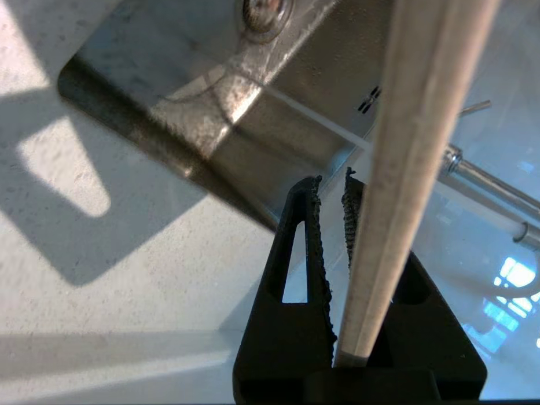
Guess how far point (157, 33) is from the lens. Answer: Approx. 45.1 centimeters.
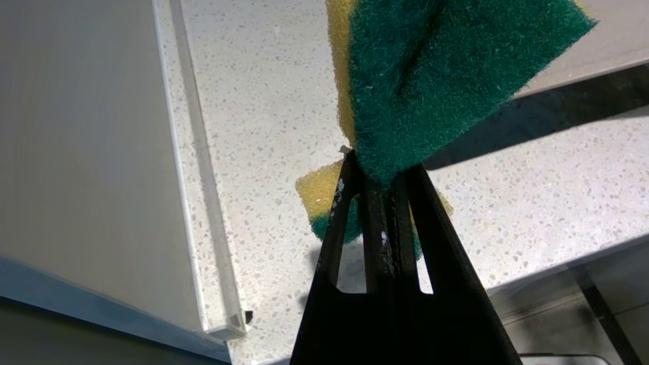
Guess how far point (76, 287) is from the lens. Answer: Approx. 17.6 centimeters.
